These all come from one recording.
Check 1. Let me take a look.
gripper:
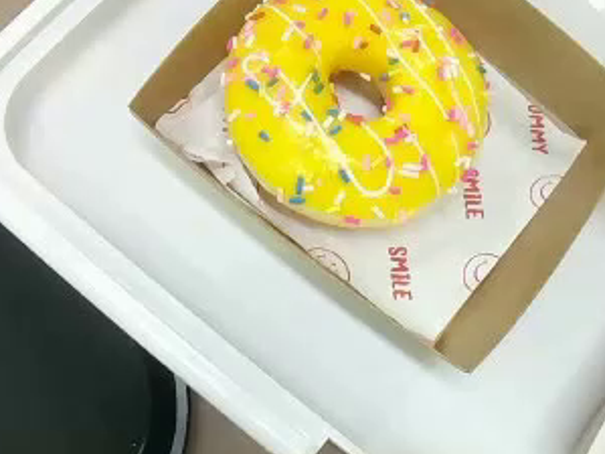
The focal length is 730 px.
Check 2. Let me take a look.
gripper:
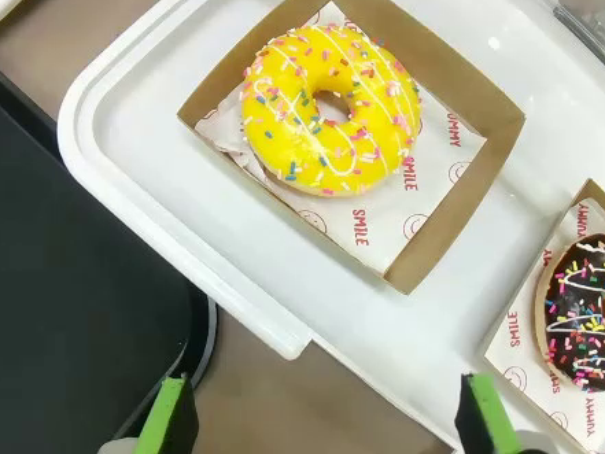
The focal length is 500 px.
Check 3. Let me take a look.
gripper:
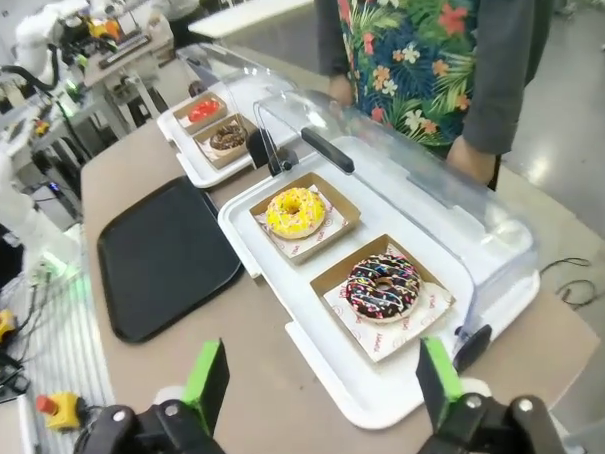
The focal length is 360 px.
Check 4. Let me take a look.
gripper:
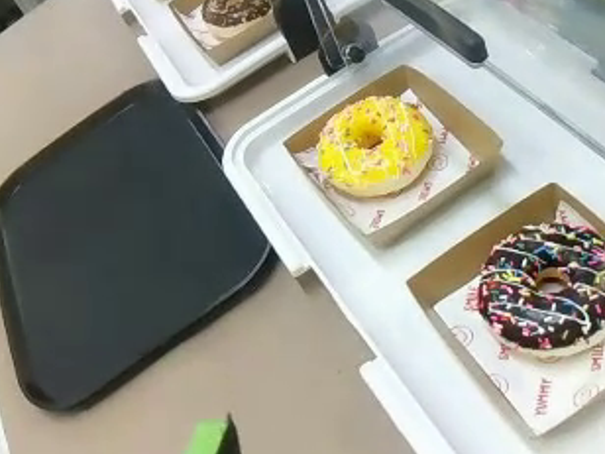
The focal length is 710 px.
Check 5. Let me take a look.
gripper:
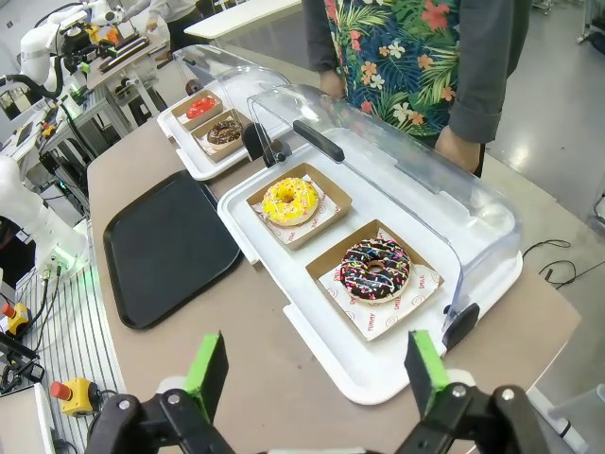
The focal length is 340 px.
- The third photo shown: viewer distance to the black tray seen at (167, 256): 62.1 centimetres
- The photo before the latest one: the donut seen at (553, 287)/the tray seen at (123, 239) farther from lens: the tray
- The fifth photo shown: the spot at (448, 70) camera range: 51.4 centimetres
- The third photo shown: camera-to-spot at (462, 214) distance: 31.0 centimetres
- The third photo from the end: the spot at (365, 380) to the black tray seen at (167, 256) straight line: 41.3 centimetres
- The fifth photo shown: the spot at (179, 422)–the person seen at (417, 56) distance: 60.8 centimetres
